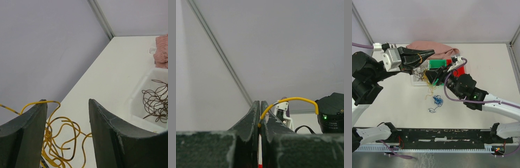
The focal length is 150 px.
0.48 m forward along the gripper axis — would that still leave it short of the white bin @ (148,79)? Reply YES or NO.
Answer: NO.
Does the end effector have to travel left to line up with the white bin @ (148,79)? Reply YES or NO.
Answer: NO.
